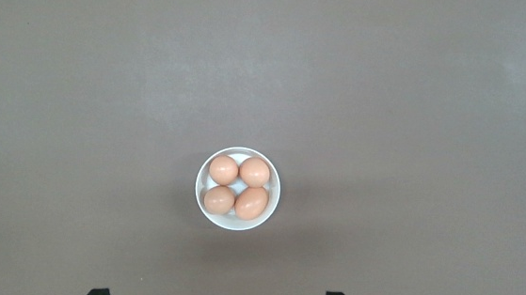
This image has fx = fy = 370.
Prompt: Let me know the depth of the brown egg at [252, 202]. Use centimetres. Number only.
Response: 51.5

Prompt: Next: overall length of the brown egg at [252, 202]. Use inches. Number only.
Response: 2.2

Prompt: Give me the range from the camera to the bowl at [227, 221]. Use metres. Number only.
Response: 0.526

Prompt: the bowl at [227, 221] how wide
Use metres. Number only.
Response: 0.121

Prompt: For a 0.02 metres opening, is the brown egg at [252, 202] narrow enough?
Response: No

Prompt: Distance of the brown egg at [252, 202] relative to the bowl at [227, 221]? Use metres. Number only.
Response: 0.047

